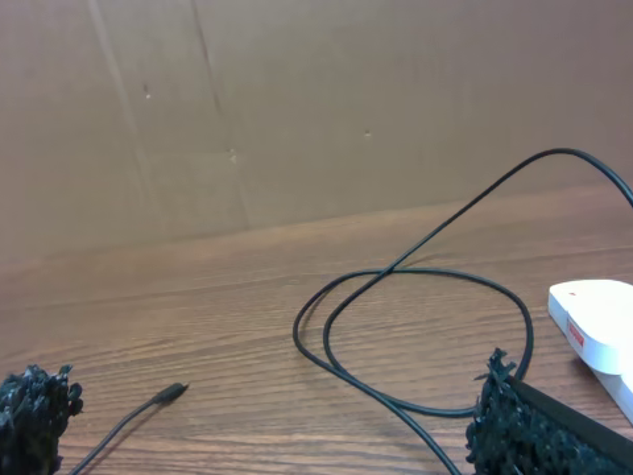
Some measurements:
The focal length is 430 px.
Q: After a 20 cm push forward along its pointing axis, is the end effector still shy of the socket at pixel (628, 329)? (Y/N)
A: N
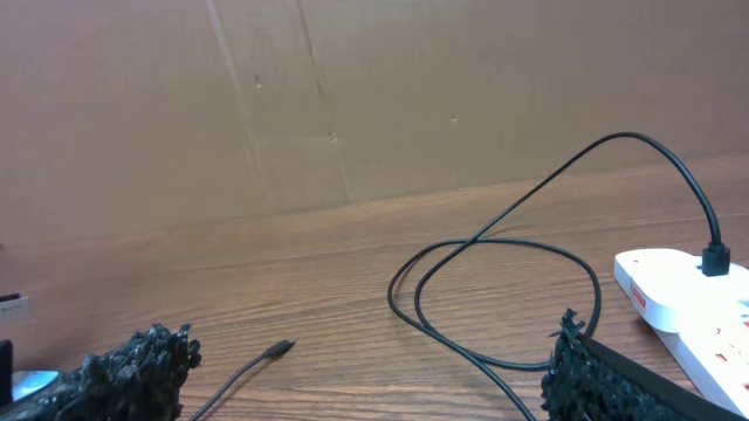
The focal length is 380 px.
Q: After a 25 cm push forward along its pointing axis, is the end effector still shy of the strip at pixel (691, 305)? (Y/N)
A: N
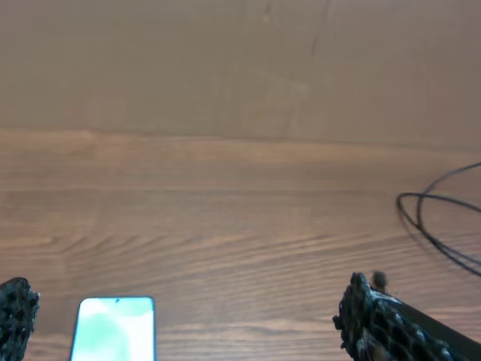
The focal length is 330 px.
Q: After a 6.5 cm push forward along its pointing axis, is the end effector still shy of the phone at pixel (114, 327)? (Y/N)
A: Y
